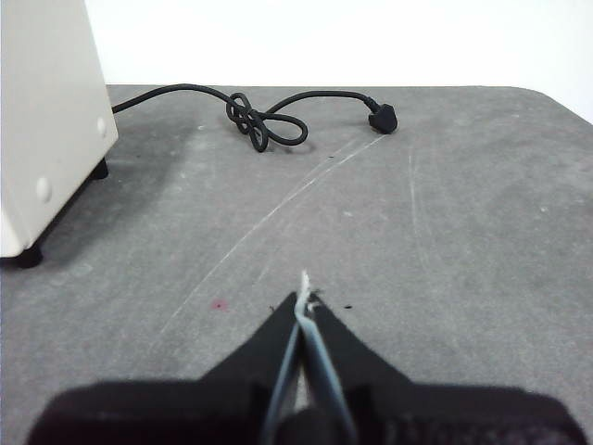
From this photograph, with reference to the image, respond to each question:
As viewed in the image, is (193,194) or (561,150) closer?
(193,194)

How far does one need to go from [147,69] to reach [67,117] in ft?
1.270

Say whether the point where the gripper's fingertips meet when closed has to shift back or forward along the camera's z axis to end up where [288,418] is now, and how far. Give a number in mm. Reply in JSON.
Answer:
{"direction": "back", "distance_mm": 34}

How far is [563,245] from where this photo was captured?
1.138ft

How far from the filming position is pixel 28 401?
22.7cm

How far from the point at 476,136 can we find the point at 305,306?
495mm

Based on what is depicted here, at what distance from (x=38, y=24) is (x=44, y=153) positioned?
9.0cm

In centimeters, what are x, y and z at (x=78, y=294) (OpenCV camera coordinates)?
(-15.8, 5.1, 29.5)

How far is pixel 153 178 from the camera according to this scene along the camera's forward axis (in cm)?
43.8

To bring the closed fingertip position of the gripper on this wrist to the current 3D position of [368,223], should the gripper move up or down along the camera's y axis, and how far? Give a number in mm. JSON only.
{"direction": "up", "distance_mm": 23}

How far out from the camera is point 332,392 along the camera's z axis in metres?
0.081

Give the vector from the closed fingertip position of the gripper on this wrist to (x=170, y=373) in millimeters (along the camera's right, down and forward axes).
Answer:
(-77, 62, 109)

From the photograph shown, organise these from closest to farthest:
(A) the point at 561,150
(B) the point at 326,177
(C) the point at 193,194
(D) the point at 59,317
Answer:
(D) the point at 59,317 → (C) the point at 193,194 → (B) the point at 326,177 → (A) the point at 561,150

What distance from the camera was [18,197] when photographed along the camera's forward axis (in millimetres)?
278

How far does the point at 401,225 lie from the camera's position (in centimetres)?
37.1

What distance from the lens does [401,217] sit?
0.382 metres

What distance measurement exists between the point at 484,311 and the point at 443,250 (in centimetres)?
6.8

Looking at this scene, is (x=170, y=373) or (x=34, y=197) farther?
(x=34, y=197)

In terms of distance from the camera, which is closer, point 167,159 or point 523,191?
point 523,191

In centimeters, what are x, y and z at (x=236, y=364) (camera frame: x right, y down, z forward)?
(-1.3, 2.9, 8.3)

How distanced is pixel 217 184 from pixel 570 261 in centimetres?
32.2

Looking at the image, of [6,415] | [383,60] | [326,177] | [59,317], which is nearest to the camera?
[6,415]

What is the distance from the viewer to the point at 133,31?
25.54 inches

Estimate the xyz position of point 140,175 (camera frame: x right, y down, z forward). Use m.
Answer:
(-0.172, -0.048, 0.441)

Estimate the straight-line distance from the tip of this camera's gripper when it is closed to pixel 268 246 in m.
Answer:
0.213

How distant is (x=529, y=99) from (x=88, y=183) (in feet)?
2.100

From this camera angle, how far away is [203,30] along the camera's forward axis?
649 millimetres
